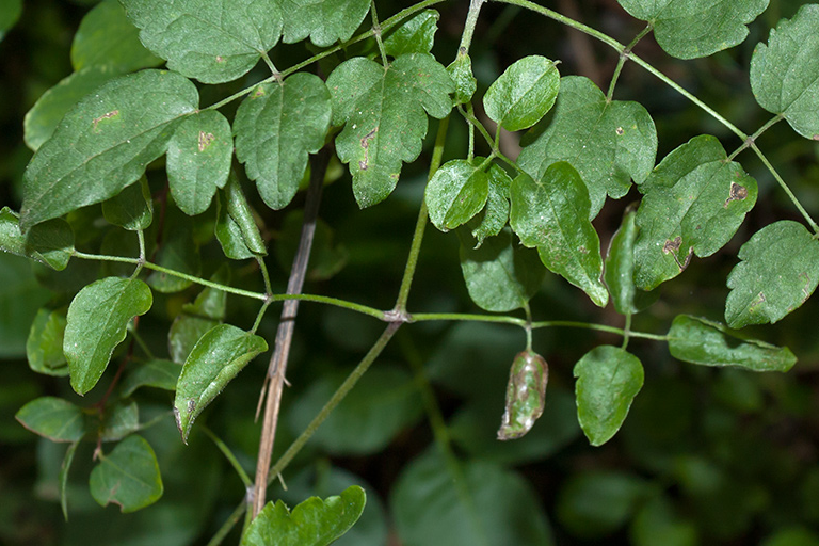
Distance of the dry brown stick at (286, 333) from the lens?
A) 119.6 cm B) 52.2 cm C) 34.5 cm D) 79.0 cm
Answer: C) 34.5 cm
